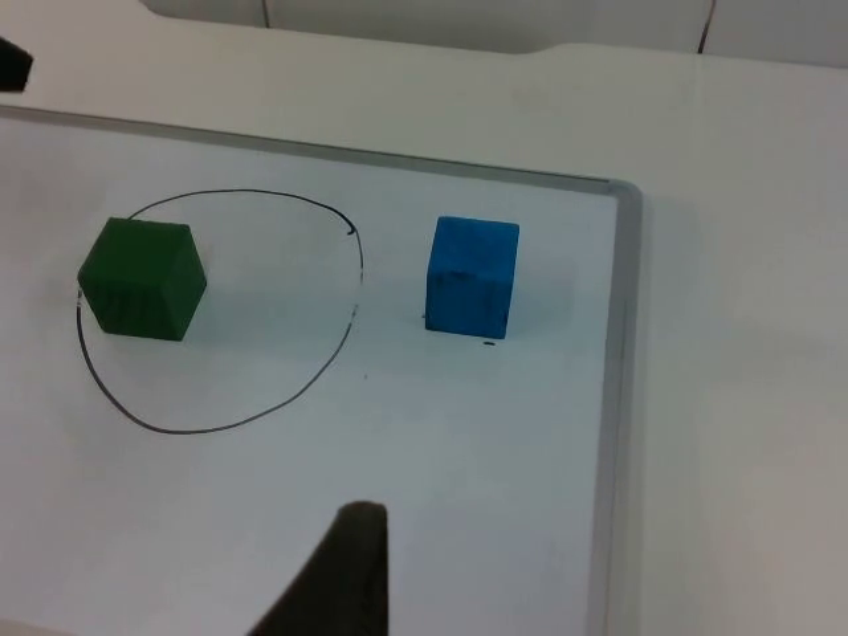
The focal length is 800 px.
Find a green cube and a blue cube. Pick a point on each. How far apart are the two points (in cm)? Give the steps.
Green cube: pixel (142, 281), depth ≈ 44.6 cm
Blue cube: pixel (472, 257), depth ≈ 45.5 cm
Gap in the image plane ≈ 18.3 cm
Depth gap = 45.5 − 44.6 = 0.9 cm
Total distance = √(gap in the image plane² + depth gap²) = √(18.3² + 0.9²) = 18.3 cm
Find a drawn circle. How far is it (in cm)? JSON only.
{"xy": [281, 252], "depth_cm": 53.4}
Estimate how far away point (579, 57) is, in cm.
69.5
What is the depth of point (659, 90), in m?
0.661
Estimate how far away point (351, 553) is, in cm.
9.9
